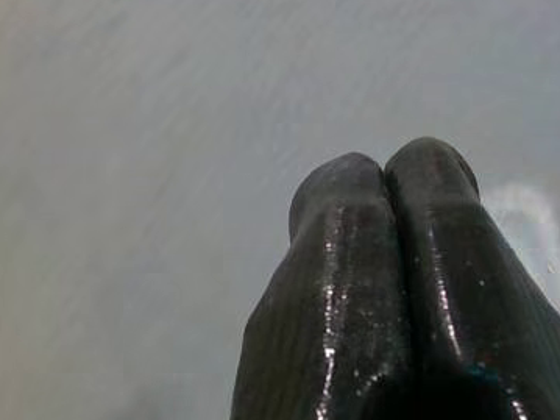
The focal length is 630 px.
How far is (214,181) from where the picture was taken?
0.18m

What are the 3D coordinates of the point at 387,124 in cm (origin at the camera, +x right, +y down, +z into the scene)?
(2.6, -2.1, 15.1)

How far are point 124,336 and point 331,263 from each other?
0.13m

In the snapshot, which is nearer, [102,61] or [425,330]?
[425,330]

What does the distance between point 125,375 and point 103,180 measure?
5.9cm

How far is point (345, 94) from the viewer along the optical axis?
0.522 feet

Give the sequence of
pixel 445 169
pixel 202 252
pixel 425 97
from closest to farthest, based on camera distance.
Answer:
pixel 445 169 → pixel 425 97 → pixel 202 252

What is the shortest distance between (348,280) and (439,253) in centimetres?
1.0

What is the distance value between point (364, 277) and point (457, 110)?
0.291 feet

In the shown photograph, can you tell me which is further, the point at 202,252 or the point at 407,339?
the point at 202,252

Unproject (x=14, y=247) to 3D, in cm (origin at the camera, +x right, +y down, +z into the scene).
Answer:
(-8.6, 1.2, 21.4)

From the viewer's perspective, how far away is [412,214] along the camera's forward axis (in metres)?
0.07

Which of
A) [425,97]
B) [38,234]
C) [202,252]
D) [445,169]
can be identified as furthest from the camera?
[38,234]

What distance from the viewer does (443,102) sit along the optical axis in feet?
0.47

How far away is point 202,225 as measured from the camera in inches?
6.88

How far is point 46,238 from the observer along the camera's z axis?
20.7cm

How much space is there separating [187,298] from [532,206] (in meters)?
0.09

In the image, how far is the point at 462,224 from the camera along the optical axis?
70mm

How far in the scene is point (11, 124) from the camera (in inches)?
9.03

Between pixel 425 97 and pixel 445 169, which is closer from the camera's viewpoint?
pixel 445 169

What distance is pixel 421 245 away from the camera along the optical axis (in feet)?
0.23

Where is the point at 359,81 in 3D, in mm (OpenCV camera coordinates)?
(20, -33, 158)

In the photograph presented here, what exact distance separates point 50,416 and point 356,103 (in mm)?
122
